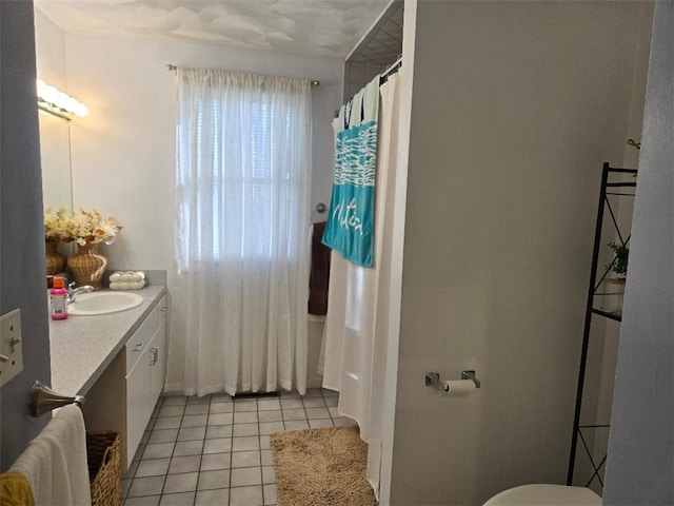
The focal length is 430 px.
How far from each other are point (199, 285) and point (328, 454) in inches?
54.6

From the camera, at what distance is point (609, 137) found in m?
1.51

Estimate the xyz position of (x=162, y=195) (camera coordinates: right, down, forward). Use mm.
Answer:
(-1191, -392, 2910)

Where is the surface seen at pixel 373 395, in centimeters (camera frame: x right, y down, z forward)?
(17, 68, 204)

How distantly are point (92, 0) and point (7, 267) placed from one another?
7.03ft

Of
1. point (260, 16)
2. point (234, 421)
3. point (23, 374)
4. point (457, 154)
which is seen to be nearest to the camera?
point (23, 374)

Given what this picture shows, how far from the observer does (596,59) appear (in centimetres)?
147

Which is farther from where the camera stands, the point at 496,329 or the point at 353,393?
the point at 353,393

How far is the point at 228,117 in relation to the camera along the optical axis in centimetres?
284

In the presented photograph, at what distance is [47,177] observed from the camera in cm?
246

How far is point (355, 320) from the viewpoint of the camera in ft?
7.68

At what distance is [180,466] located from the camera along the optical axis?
90.2 inches

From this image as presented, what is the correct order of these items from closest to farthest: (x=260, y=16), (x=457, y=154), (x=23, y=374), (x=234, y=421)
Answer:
(x=23, y=374) < (x=457, y=154) < (x=260, y=16) < (x=234, y=421)

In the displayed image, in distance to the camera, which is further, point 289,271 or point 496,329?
point 289,271

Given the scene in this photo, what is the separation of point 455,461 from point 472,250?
0.78 metres

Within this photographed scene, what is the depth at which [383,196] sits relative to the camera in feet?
6.40

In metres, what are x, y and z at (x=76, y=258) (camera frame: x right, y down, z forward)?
(-1.62, 0.04, 2.64)

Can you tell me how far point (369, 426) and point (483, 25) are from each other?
5.82 feet

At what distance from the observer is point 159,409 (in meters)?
2.89

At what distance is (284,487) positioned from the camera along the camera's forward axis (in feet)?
7.02

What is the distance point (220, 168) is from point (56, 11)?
1207mm

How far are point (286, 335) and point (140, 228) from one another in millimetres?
1262

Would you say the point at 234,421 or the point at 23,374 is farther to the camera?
the point at 234,421
